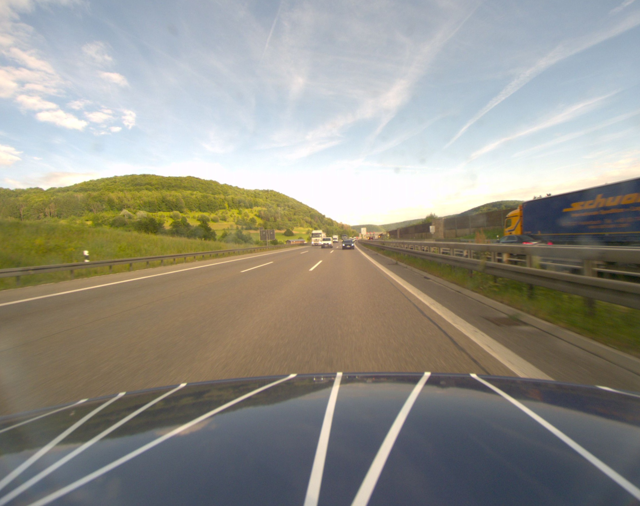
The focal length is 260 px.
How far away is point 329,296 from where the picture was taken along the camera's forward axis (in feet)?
25.0

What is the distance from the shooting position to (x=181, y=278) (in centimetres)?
1274

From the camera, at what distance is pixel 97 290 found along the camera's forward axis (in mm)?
10318

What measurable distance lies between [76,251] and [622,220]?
104 feet

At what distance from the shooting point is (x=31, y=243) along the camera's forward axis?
1693 cm

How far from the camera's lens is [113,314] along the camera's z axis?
22.1ft

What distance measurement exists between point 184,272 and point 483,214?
172 feet

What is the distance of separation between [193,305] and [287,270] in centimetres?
756

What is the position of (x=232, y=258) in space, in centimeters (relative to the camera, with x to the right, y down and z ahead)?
(-839, 46, 2615)

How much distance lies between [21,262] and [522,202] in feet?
202

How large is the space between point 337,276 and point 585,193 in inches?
630

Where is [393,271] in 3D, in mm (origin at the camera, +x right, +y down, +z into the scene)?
(3692, 881, 12602)

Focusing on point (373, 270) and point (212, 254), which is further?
point (212, 254)

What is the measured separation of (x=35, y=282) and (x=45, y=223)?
14.1 m

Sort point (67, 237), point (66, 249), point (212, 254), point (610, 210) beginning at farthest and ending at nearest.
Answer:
point (212, 254), point (67, 237), point (66, 249), point (610, 210)

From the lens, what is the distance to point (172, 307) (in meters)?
7.21

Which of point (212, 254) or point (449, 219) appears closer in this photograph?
point (212, 254)

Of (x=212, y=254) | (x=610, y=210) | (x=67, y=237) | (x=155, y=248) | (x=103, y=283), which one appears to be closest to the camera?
(x=103, y=283)

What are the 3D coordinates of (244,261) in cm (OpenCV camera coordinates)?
(-608, 64, 2208)

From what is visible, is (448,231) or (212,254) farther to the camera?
(448,231)

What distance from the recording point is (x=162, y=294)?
29.8ft

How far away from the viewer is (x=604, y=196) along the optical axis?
43.0 feet

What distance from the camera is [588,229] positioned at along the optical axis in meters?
14.2
